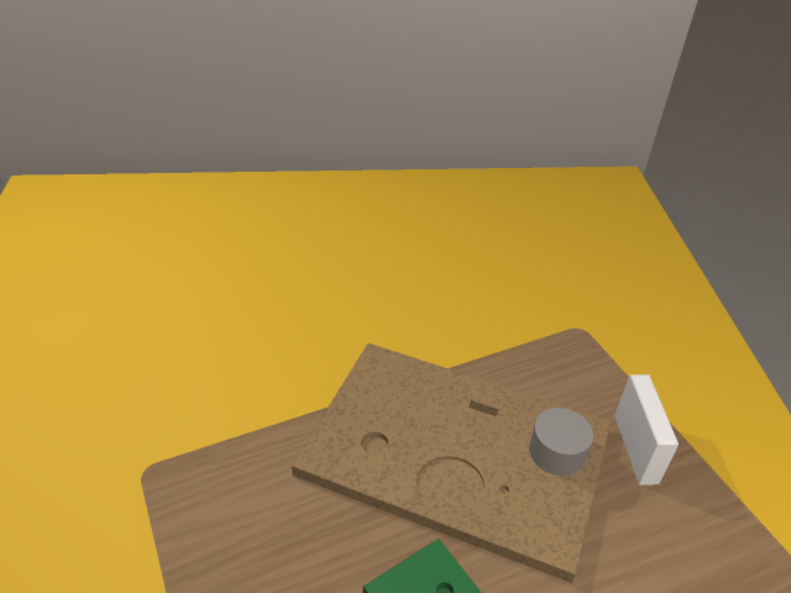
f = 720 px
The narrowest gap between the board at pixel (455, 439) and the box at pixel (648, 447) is 1.0 cm.
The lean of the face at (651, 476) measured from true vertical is 0°.
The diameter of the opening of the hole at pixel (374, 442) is 2.1 cm.
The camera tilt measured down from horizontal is 42°.
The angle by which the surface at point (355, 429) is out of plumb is 90°.
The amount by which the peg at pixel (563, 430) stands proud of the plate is 2.7 cm.
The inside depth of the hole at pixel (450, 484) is 0.3 cm.
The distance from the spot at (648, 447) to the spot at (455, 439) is 14.3 cm.
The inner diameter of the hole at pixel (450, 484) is 5.0 cm.
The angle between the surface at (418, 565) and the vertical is 90°.
